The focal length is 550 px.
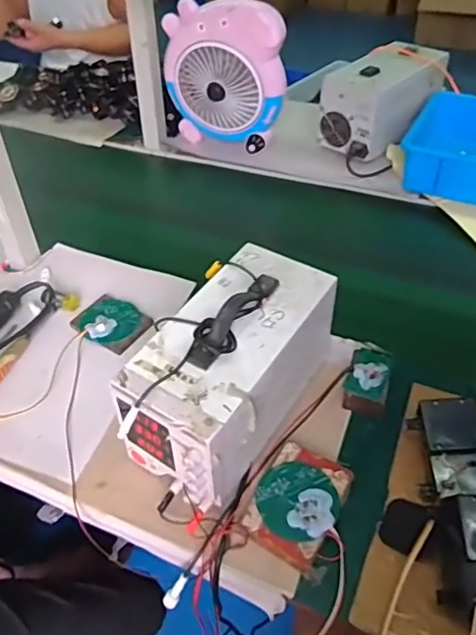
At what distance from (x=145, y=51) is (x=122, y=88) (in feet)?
0.73

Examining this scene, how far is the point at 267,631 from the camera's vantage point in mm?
951

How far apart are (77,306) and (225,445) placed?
390 mm

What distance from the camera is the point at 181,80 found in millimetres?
1041

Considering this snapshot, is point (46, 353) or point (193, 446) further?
point (46, 353)

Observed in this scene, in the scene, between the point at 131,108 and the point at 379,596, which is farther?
the point at 131,108

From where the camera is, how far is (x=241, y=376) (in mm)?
547

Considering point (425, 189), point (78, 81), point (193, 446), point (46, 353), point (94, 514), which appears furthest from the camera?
point (78, 81)

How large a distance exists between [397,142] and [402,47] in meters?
0.21

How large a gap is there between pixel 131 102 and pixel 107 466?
868 mm

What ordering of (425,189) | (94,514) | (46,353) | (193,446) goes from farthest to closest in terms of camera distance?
(425,189), (46,353), (94,514), (193,446)

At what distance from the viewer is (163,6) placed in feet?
3.16

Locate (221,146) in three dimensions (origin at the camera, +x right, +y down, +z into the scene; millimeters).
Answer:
(-35, -347, 1098)

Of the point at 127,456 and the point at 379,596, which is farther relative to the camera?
the point at 127,456

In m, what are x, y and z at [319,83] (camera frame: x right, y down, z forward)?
(0.155, -0.448, 1.040)

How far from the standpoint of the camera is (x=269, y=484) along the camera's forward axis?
0.61 m

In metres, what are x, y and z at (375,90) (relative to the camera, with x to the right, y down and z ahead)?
(0.258, -0.427, 1.029)

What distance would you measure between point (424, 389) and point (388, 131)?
1.870ft

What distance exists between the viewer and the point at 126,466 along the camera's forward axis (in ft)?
2.10

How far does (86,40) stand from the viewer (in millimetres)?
1366

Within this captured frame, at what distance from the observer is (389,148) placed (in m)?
1.05

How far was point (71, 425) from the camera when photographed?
67.8 cm

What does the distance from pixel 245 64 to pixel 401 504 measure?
785mm
